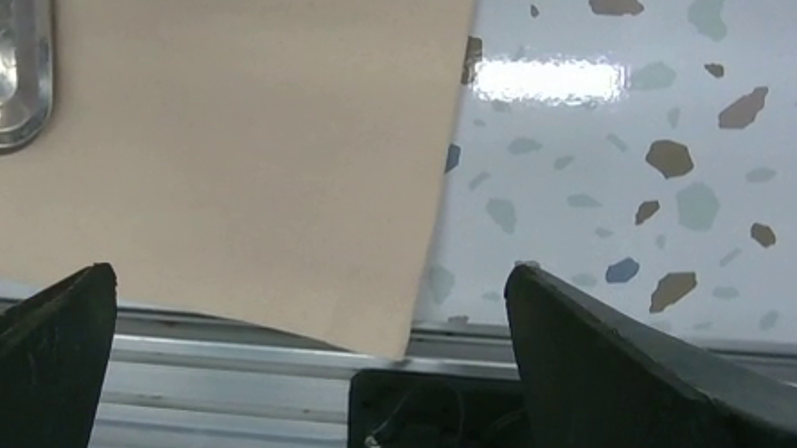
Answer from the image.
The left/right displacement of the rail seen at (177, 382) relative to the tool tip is 3 inches left.
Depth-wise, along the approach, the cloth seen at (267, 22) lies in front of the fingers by 7 inches.
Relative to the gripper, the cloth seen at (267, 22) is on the left.
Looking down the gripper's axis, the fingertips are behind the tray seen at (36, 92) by 6 inches.
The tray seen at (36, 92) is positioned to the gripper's left.
